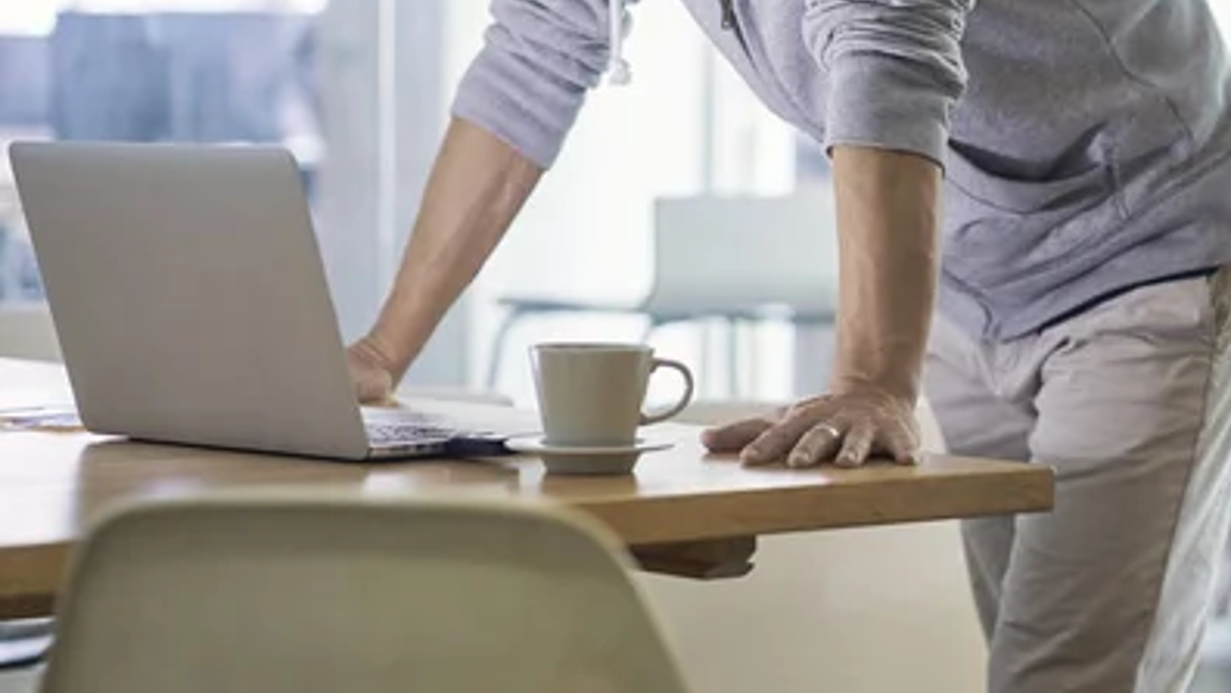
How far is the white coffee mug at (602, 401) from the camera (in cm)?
271.4
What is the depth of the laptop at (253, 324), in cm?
279.5
